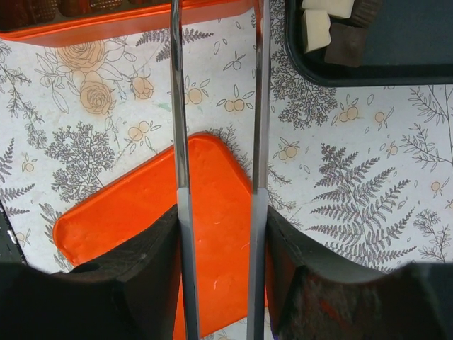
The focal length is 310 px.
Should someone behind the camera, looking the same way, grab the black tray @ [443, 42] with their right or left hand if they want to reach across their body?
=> left
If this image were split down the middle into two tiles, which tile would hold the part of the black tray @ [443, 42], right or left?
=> right
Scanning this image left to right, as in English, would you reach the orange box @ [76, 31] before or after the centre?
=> before
